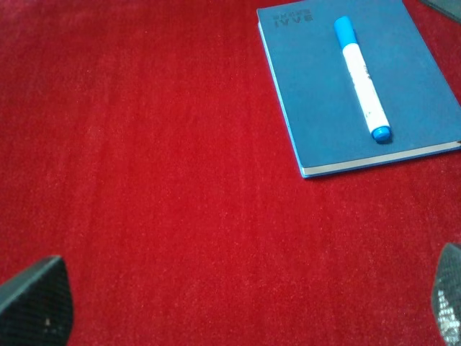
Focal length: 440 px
Prompt: how far is the notebook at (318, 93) away from the gripper tips
A. 32 centimeters
B. 20 centimeters
Response: A

